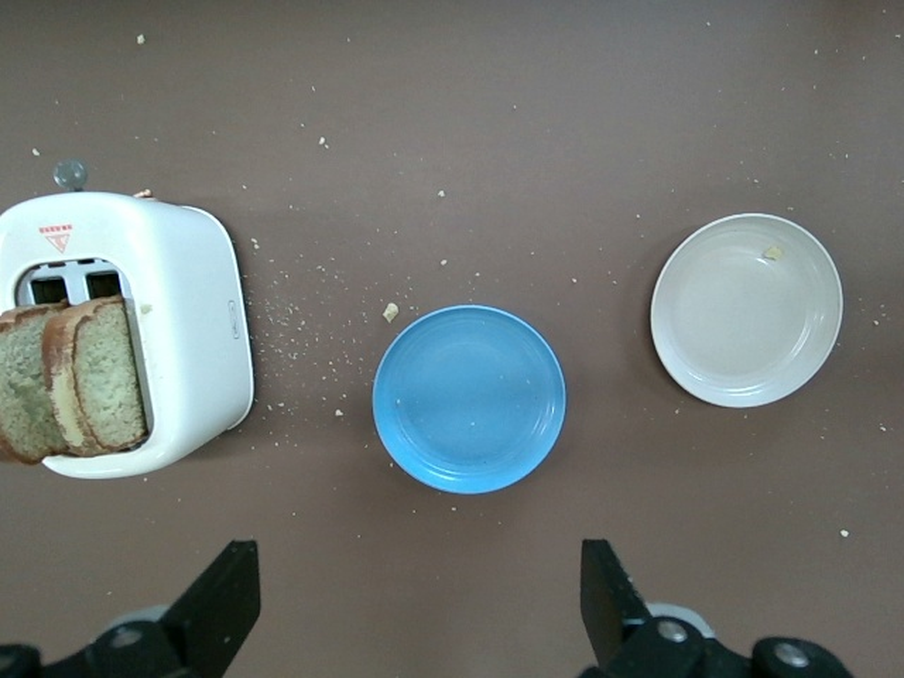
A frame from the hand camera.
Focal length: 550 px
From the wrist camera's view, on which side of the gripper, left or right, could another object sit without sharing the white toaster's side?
Right.
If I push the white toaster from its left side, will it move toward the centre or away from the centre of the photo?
Toward the centre.
